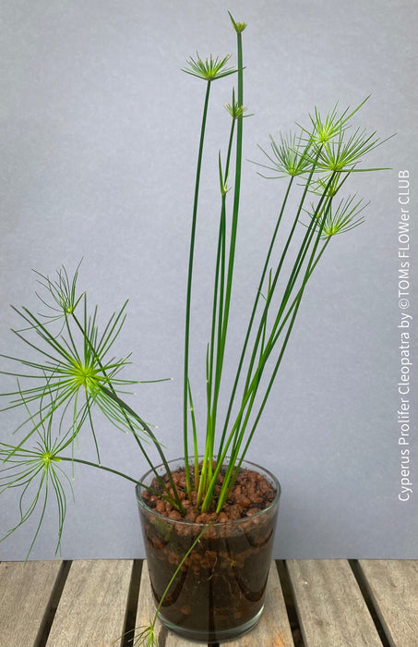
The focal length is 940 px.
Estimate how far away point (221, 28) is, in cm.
92.0
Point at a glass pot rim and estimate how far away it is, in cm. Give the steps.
Location: (216, 524)
Endpoints: (137, 496), (280, 493)
Apparent size = sqrt((280 - 137)^2 + (496 - 493)^2) = 143 px
Physical size ≈ 13.1 cm
Distance = focal length * physical size / apparent size = 940 * 13.1 / 143 = 86.1 cm
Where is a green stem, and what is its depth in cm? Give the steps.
Location: (188, 286)
Endpoints: (188, 491), (208, 80)
Apparent size = sqrt((208 - 188)^2 + (491 - 80)^2) = 411 px
Physical size ≈ 35.0 cm
Distance = focal length * physical size / apparent size = 940 * 35.0 / 411 = 80.0 cm
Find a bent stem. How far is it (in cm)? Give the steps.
Location: (150, 628)
Endpoints: (137, 645), (210, 521)
Apparent size = sqrt((210 - 137)^2 + (645 - 521)^2) = 144 px
Physical size ≈ 12.8 cm
Distance = focal length * physical size / apparent size = 940 * 12.8 / 144 = 83.6 cm
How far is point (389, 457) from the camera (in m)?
0.975
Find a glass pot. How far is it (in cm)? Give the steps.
Location: (210, 567)
Endpoints: (183, 459), (212, 640)
Apparent size = sqrt((212 - 183)^2 + (640 - 459)^2) = 183 px
Physical size ≈ 16.0 cm
Distance = focal length * physical size / apparent size = 940 * 16.0 / 183 = 82.2 cm
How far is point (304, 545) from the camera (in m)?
0.989
